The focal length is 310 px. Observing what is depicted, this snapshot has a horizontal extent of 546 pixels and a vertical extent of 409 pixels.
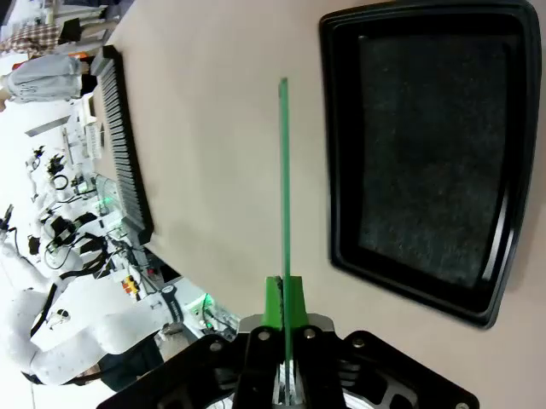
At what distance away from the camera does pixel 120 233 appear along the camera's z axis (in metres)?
1.813

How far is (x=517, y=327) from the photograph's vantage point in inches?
6.08

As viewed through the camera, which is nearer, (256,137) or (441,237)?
(441,237)

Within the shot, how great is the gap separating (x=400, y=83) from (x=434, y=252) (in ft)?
0.370

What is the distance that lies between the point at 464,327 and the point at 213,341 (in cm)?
19.1

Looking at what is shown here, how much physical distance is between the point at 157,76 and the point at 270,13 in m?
0.297

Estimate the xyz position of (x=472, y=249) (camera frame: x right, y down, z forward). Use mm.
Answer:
(124, 23, 164)

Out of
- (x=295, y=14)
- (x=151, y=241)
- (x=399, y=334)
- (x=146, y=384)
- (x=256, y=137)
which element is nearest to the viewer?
(x=146, y=384)

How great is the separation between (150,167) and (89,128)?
172.8 cm

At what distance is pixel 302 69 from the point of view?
237 millimetres

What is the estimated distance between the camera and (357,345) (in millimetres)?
99

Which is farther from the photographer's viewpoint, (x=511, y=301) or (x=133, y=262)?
(x=133, y=262)

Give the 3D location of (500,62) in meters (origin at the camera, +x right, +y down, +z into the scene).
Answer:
(0.120, -0.079, 0.118)

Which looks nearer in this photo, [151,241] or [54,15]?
[151,241]

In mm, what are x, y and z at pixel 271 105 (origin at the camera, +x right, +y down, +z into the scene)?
(-2, -101, 279)

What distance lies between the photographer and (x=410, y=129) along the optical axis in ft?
0.579

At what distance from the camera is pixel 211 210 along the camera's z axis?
44.8 cm

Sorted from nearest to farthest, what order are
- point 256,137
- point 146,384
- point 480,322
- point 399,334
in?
point 146,384 < point 480,322 < point 399,334 < point 256,137

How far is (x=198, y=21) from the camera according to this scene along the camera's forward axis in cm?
32.6

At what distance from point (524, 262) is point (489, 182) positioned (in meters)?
0.059

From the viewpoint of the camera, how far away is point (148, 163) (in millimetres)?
614

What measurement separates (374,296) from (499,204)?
0.471ft

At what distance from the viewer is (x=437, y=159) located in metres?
0.168
